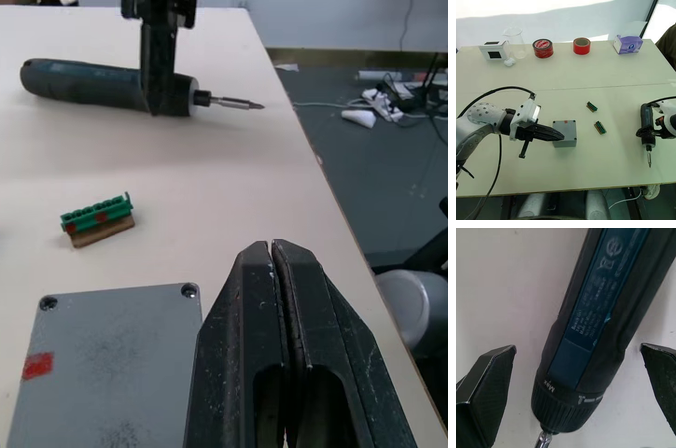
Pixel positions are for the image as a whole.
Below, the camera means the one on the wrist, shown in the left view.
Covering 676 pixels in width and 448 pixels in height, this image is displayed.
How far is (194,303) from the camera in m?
0.153

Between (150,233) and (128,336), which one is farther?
(150,233)

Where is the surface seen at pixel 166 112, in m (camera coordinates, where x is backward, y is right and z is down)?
(-0.319, -0.049, -0.096)

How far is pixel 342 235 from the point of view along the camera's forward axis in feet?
0.804

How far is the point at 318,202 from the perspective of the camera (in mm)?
264

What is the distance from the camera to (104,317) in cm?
14.8

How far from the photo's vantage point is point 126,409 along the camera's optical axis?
0.126 m

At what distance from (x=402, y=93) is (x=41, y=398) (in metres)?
1.717

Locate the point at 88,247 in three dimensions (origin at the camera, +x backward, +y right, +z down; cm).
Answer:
(-23.4, -8.6, 1.5)

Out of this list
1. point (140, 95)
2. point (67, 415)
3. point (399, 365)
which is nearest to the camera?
point (67, 415)

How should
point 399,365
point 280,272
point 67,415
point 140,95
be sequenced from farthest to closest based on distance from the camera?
1. point 140,95
2. point 399,365
3. point 67,415
4. point 280,272

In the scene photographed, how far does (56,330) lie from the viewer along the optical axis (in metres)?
0.144

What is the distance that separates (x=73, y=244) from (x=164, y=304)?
108 mm

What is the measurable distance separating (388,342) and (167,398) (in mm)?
130

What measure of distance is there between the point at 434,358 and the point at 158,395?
0.998 feet

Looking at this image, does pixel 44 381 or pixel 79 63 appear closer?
pixel 44 381

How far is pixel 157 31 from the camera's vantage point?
0.869ft

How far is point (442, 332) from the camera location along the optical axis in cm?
31.3

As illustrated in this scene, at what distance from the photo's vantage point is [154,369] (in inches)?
5.28

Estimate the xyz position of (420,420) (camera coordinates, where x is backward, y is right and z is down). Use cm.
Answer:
(-17.1, 9.4, 9.4)

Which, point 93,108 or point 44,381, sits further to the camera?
point 93,108

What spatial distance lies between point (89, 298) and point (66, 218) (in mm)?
94

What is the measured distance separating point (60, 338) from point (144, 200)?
13.4 centimetres
